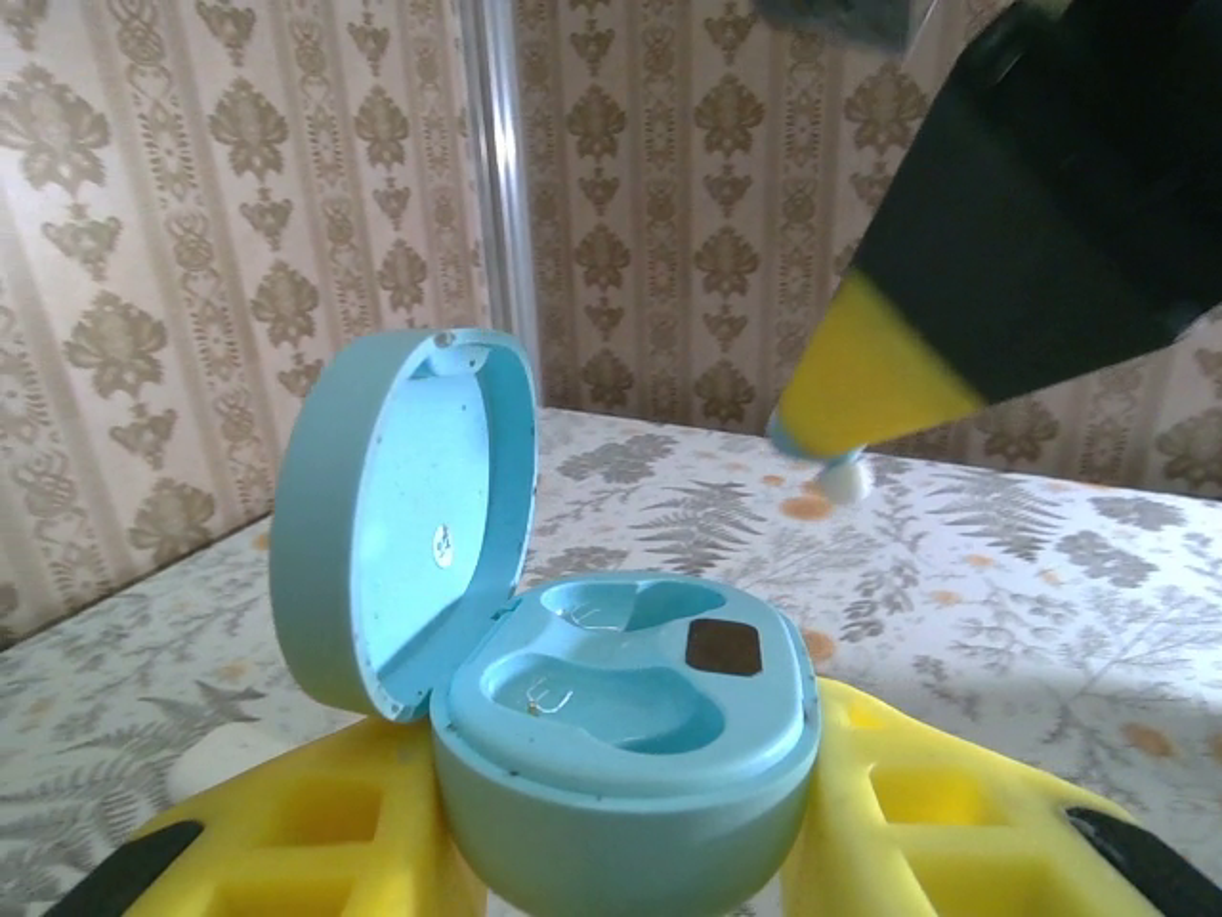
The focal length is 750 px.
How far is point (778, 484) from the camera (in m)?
0.63
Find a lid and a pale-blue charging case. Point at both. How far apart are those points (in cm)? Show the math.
Lid: at (405, 491), depth ~ 8.4 cm
Pale-blue charging case: at (625, 717), depth ~ 7.2 cm
Offset in the image plane ~ 3.3 cm
Depth offset = 8.4 - 7.2 = 1.2 cm
Total distance = sqrt(offset in the image plane**2 + depth offset**2) = sqrt(3.3**2 + 1.2**2) = 3.5 cm
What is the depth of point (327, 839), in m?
0.07
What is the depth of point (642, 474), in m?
0.66
